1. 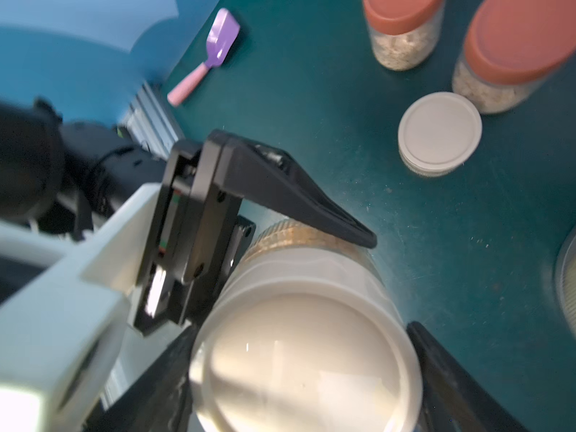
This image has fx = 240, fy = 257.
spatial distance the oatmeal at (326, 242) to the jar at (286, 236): 1.9 cm
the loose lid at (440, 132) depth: 25.4 cm
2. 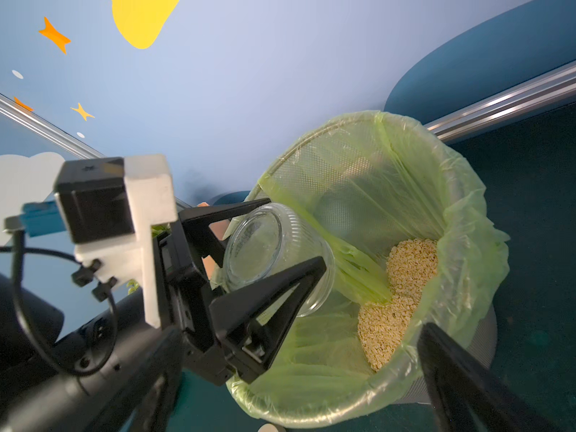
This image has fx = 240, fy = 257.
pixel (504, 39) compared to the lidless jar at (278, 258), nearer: the lidless jar at (278, 258)
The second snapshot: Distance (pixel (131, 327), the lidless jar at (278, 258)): 10.6 cm
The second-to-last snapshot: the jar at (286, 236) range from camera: 11.2 cm
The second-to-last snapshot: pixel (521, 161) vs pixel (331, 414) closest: pixel (331, 414)
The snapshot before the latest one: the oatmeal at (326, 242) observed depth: 10.9 cm
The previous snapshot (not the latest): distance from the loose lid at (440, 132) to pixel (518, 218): 14.4 cm
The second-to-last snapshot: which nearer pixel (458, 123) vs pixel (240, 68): pixel (458, 123)
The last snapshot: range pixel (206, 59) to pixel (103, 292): 43.1 cm
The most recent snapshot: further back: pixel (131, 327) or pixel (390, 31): pixel (390, 31)
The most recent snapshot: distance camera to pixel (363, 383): 13.7 cm
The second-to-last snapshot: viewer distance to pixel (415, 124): 26.4 cm
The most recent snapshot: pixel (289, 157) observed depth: 32.1 cm
